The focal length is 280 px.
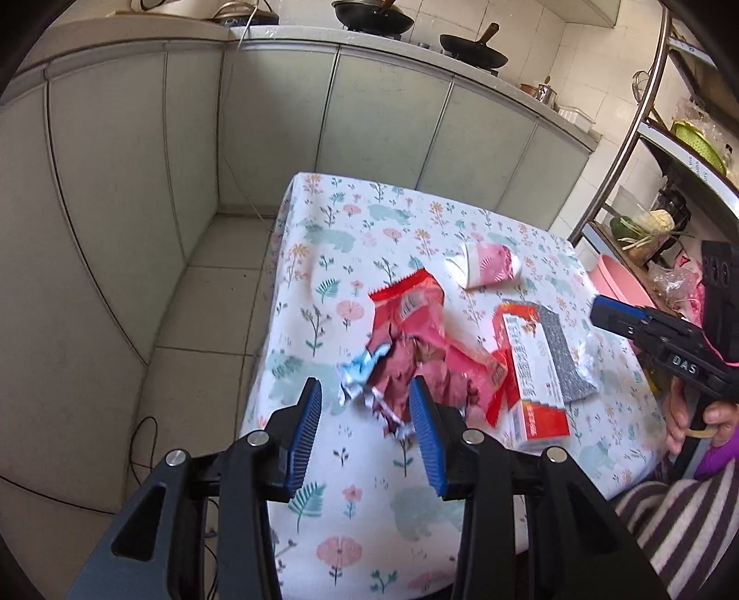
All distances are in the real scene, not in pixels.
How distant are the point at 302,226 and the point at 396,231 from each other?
0.114m

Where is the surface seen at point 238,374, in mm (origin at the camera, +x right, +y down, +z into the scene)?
(-327, 152, 655)

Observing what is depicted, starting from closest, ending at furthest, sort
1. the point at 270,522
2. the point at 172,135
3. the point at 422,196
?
1. the point at 270,522
2. the point at 422,196
3. the point at 172,135

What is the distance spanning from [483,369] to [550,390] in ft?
0.246

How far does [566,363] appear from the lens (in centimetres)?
24.8

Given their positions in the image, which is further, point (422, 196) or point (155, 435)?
point (155, 435)

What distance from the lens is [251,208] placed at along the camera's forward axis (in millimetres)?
1023

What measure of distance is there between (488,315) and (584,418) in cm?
15.6

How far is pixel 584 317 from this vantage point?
0.332 m

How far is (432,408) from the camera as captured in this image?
0.094m

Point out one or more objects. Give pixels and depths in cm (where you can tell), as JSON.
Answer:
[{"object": "pink bucket", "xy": [614, 282]}, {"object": "red box", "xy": [531, 365], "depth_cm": 20.5}, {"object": "crumpled dark red foil wrapper", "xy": [393, 369], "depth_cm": 14.7}, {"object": "red snack bag", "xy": [416, 319], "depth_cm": 19.3}, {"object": "pink-white wrapper", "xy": [487, 266], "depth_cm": 28.9}, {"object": "floral tablecloth", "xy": [370, 222], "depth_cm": 33.2}]

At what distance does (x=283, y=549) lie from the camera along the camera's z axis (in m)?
0.107

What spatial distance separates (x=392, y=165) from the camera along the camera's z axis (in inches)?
37.67

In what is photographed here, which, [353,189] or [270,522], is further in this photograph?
[353,189]

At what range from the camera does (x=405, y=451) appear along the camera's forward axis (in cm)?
16.6

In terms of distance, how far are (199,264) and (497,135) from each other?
3.914 feet

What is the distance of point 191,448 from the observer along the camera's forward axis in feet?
1.648

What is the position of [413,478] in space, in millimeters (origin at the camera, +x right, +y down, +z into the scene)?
(28, 102, 155)
